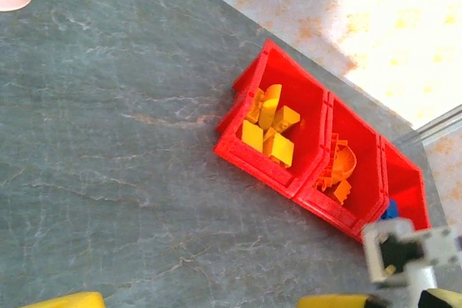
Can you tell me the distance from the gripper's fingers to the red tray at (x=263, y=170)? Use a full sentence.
The red tray at (x=263, y=170) is located 29.9 centimetres from the end effector's fingertips.
